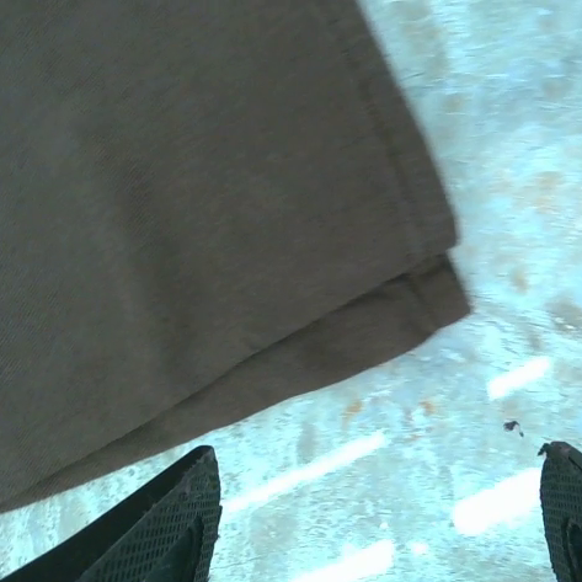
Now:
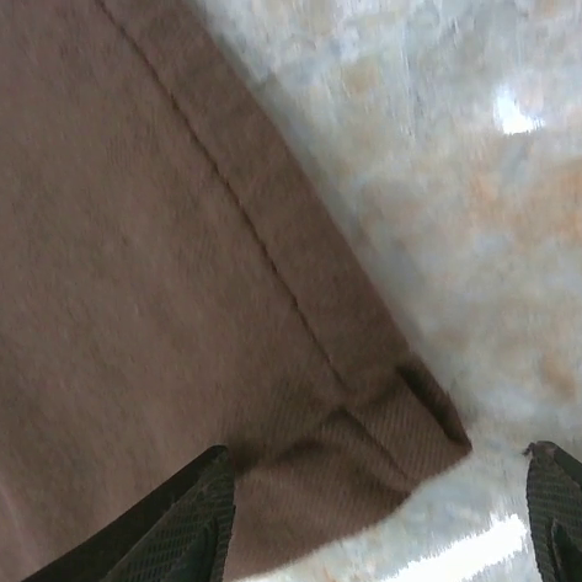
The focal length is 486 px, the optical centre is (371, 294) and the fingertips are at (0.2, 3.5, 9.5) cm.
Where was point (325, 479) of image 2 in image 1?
[384, 318]
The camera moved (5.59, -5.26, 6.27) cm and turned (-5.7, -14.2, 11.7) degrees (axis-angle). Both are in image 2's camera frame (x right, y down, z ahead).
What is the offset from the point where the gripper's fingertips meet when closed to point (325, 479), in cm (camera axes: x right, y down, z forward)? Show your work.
Same point in image 1: (384, 318)
Lens distortion: small
Without the rotation = (384, 318) rotated by (5.7, 14.2, -11.7) degrees = (507, 254)
Disparity in y = 254 - 479 = -225 px
Pixels from centre = 254 - 294 = -40 px
Depth = (focal length · move down - pixels from centre · move ahead) / disparity = (486 · (-5.26) - (-40) · 6.27) / (-225) = (-2556.36 - (-250.8)) / (-225) = -2305.56 / (-225) = 10.2 cm
Right of the camera = (x - centre x) · depth / focal length = (325 - 371) · 10.2 / 486 = -1.0 cm
Down from the camera = (y - centre y) · depth / focal length = (479 - 294) · 10.2 / 486 = 3.9 cm
Offset = (right, down, depth) - fingertips = (-1.0, 3.9, 10.2) - (0.2, 3.5, 9.5) = (-1.2, 0.4, 0.7) cm
Between the fingers? maybe
